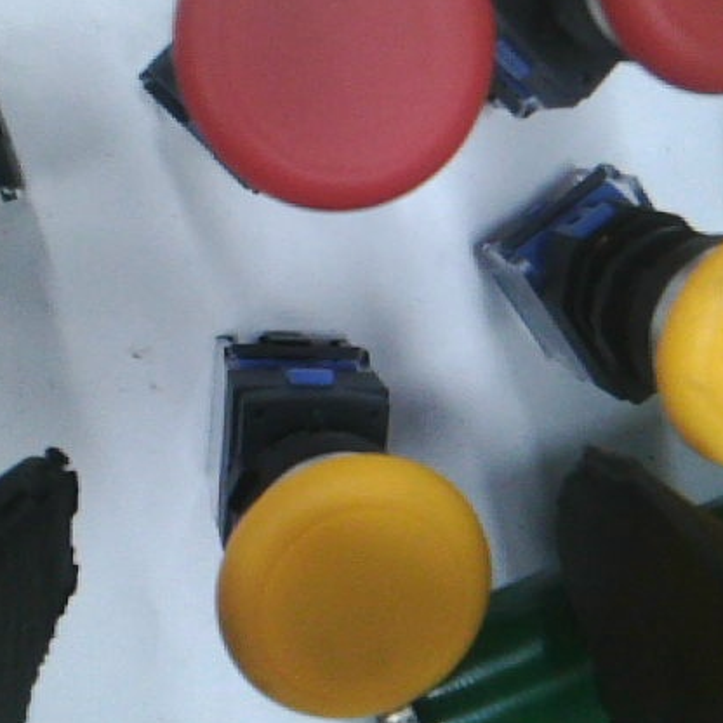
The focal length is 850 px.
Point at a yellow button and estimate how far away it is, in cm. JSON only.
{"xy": [355, 574], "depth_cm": 11.3}
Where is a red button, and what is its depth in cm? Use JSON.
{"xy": [332, 59], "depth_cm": 9.7}
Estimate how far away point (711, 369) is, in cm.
12.2
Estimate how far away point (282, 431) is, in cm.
14.9
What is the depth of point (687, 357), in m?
0.122
